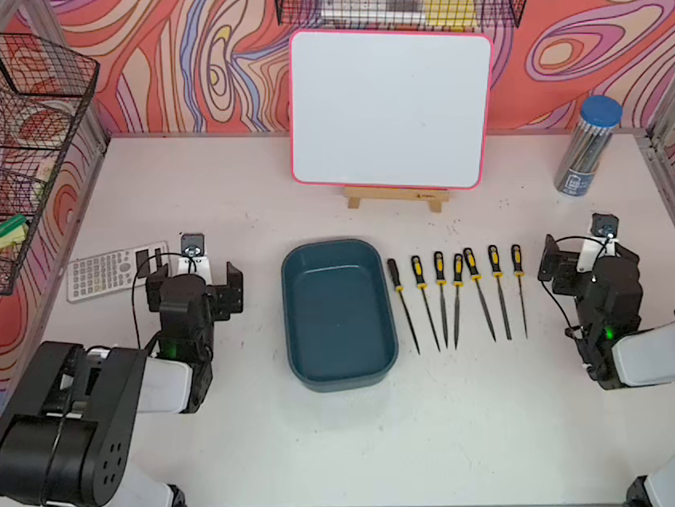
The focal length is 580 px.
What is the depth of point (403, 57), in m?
0.997
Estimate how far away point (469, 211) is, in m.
1.101
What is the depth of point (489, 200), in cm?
112.3
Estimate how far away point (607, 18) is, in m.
1.067
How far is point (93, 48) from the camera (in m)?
1.091
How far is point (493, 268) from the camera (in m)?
1.017
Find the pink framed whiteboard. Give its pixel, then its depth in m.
(369, 108), 1.026 m
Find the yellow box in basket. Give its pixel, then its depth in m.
(444, 10), 0.835 m
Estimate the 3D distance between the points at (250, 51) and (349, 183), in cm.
31.6
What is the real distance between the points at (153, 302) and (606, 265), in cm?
64.1
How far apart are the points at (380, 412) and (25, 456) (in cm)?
52.7
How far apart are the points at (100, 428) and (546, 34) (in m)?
0.969
